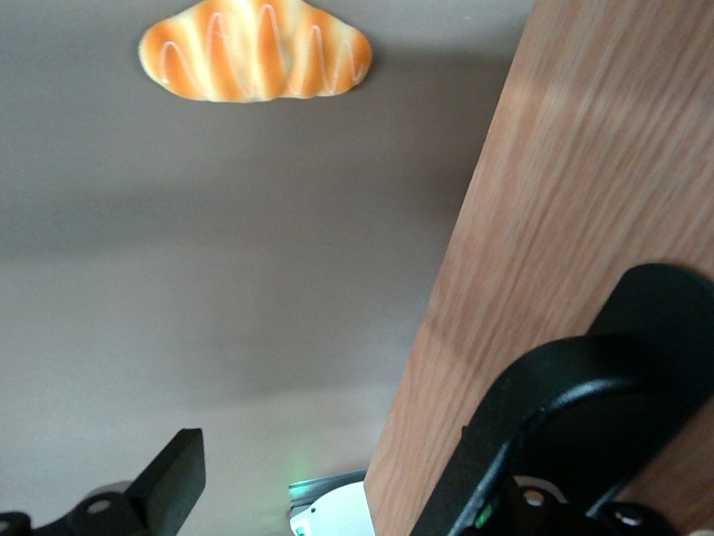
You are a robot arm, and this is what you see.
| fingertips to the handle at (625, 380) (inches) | 4.0 |
